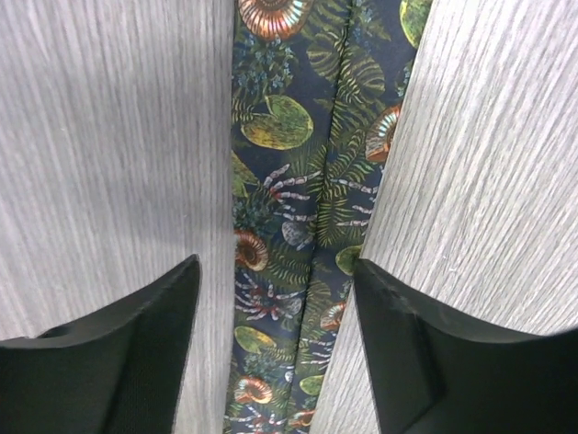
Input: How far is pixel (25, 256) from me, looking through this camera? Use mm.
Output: Approx. 167mm.
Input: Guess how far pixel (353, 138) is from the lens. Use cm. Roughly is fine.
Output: Approx. 12cm.
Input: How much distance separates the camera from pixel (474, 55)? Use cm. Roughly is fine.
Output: Approx. 11cm.
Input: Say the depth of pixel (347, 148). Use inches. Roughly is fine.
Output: Approx. 5in.
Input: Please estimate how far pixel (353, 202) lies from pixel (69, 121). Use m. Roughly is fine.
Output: Approx. 0.11m.
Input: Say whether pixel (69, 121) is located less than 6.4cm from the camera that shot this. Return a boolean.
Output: False
